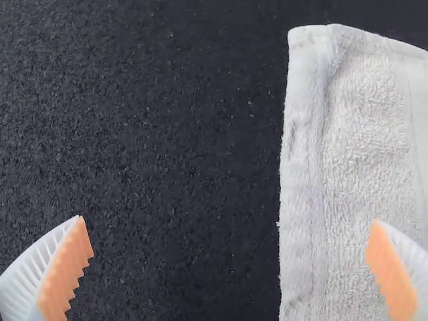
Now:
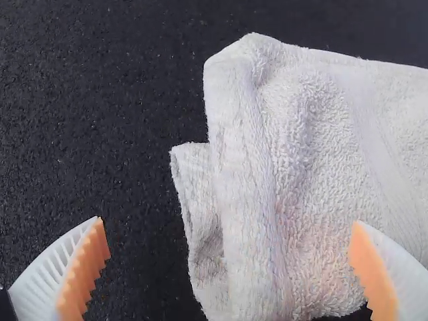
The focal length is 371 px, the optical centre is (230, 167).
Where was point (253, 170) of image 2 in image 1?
moved
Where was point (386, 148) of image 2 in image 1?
out of view
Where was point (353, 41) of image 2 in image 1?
out of view
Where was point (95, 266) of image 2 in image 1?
on the gripper
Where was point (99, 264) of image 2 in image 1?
on the gripper
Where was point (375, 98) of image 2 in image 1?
out of view
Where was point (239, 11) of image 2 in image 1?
out of view
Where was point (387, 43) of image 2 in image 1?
out of view
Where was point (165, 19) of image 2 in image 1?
out of view
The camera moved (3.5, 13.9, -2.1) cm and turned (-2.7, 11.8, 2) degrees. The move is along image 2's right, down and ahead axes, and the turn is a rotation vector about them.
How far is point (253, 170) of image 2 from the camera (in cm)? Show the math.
Same point in image 1: it moved, so can't triangulate
Depth ≈ 11.6 cm
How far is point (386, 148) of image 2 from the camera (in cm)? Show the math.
Same point in image 1: out of view, so can't triangulate
Depth ≈ 14.1 cm
